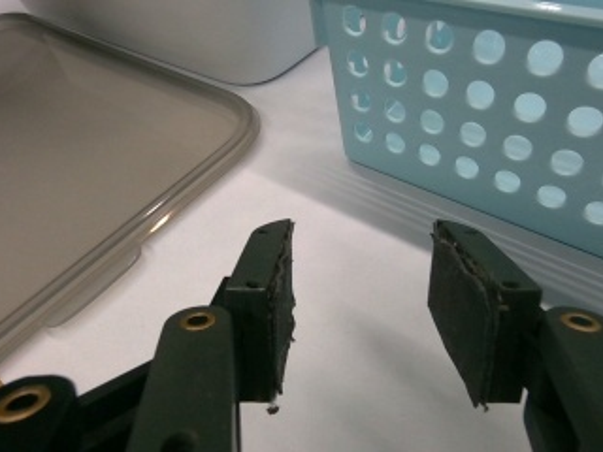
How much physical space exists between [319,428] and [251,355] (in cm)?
6.0

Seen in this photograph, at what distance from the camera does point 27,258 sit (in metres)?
0.182

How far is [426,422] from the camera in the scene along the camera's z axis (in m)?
0.115

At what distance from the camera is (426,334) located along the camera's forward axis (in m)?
0.132

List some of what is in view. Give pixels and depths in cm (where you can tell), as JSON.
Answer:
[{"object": "light blue perforated basket", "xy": [539, 121], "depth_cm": 11.6}, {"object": "clear plastic lid", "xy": [42, 161]}]

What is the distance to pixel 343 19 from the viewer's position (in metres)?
0.136

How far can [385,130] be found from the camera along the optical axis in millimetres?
160

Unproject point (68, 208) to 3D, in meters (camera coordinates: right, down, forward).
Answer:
(-0.109, -0.009, 0.199)

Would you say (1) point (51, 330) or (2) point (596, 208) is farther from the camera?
(1) point (51, 330)

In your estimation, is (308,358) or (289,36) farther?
(289,36)

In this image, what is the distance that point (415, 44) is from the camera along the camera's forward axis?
0.409 feet

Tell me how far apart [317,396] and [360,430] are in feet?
0.053

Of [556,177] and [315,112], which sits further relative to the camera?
[315,112]

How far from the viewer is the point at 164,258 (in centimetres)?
17.1

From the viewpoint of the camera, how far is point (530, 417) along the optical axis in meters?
0.066

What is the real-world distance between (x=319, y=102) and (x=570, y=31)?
0.144m

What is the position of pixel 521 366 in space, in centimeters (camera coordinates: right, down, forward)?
(3.8, 2.5, 6.9)
